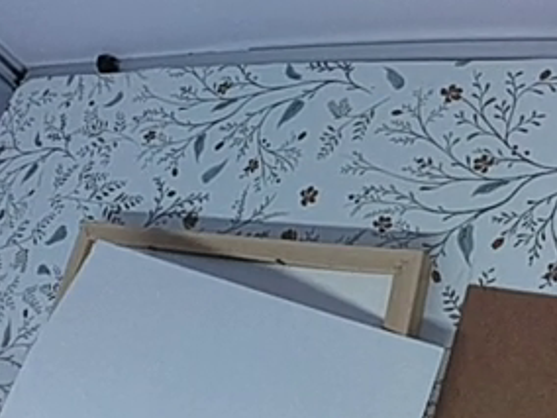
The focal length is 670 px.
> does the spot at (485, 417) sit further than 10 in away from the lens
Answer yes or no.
yes
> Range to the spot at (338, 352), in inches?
17.4 in from the camera.
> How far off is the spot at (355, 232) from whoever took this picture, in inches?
Close to 20.4 in.
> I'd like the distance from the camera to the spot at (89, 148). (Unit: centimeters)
72.4 cm, roughly.
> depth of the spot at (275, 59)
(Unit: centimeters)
About 65.1 cm from the camera.
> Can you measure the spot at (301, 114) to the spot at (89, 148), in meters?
It comes to 0.262 m.
